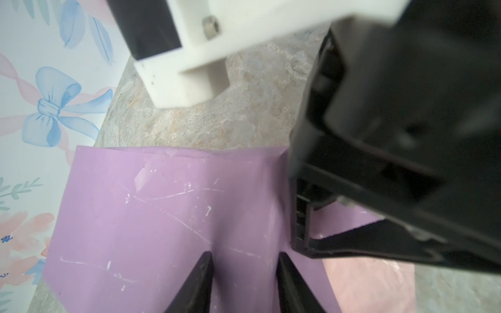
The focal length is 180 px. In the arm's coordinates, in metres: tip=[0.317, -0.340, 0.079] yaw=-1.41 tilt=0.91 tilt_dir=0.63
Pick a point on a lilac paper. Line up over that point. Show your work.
Lilac paper: at (133, 236)
Spot straight below the gripper: (245, 262)
Offset right in the image ≈ -0.084 m
Offset up in the image ≈ 0.011 m
Image right, in the arm's axes = (cos(yaw), sin(yaw)) = (cos(-1.41), sin(-1.41)) = (0.160, -0.987)
Image up, in the arm's axes = (-sin(yaw), cos(yaw)) = (0.987, 0.160)
Move = offset right * image right + offset up * image up = -0.084 * (0.160, -0.987) + 0.011 * (0.987, 0.160) = (-0.003, 0.085) m
Target = tip + move = (0.317, -0.340) + (-0.003, 0.085) = (0.314, -0.255) m
Distance to move = sqrt((-0.003)^2 + 0.085^2) = 0.085 m
Lined up to begin with (within 0.02 m)? 0.085 >= 0.02, so no
